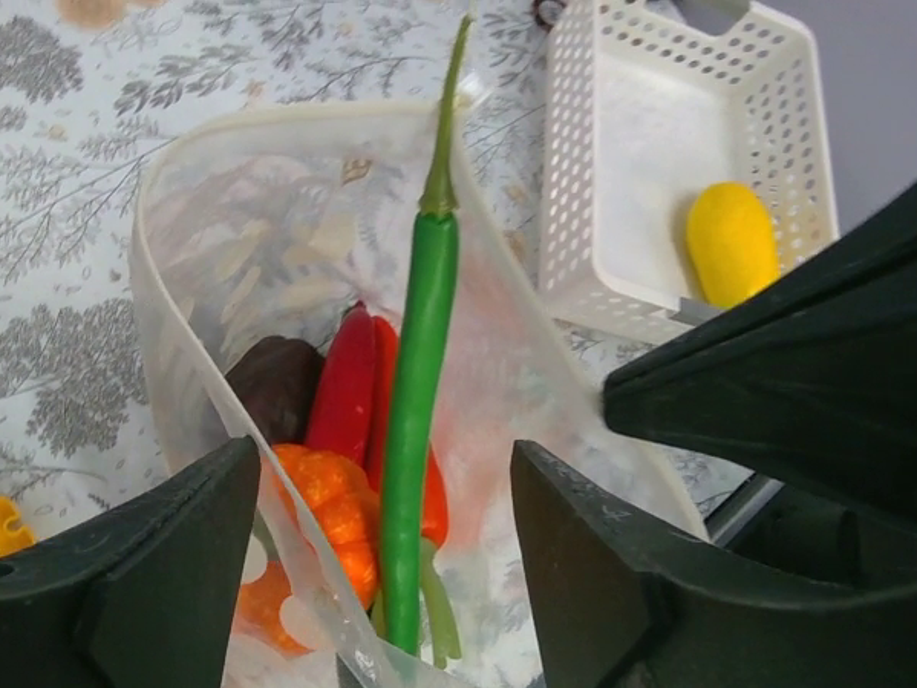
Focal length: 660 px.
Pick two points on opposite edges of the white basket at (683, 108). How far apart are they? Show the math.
Real size ~ 22.1 cm
Edge pixels: (545, 165), (830, 178)
Size in pixels = sqrt((830 - 545)**2 + (178 - 165)**2) = 285 px
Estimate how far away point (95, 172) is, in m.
0.40
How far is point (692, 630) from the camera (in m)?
0.06
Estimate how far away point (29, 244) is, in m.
0.38
